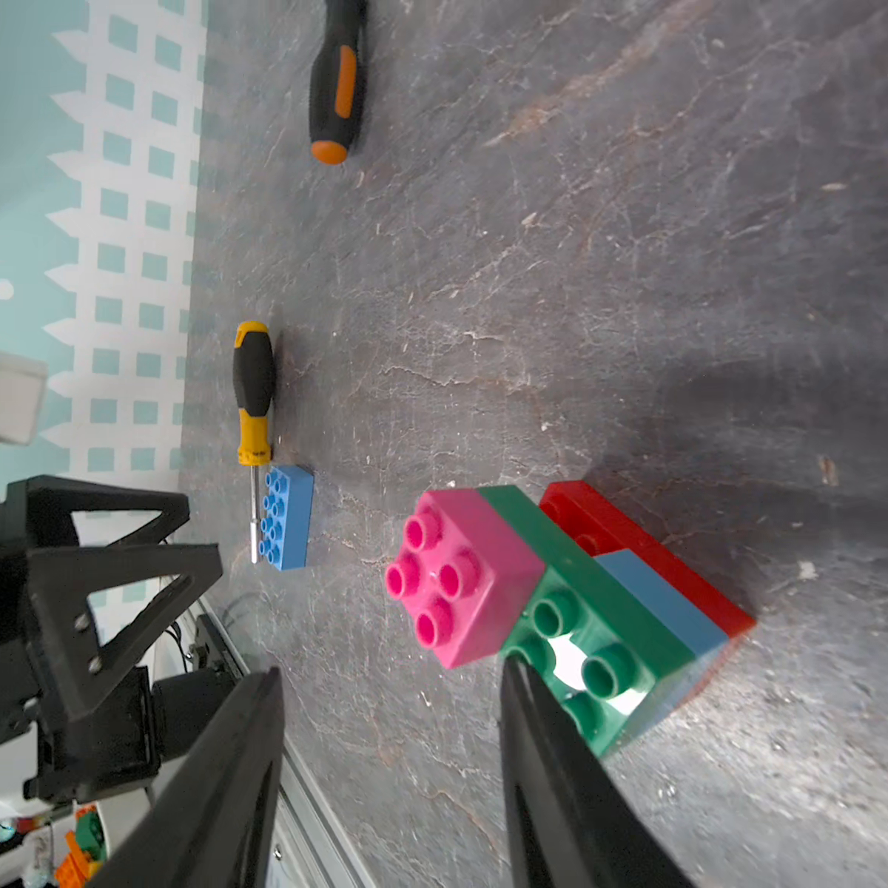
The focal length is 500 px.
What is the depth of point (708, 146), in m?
0.151
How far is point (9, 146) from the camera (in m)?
0.546
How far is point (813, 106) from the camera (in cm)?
13.1
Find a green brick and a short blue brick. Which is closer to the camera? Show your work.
Green brick: at (647, 661), depth: about 10.6 cm
Short blue brick: at (291, 482), depth: about 34.3 cm
Depths: 10.6 < 34.3
Closer: green brick
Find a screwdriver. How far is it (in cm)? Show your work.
Position in the image: (252, 374)
Endpoints: (253, 322), (253, 562)
Apparent size = 562 - 322 = 240 px
Physical size: about 18.9 cm
Distance = focal length * physical size / apparent size = 500 * 18.9 / 240 = 39.4 cm
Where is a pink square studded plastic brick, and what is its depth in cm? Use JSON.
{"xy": [464, 575], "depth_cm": 12.1}
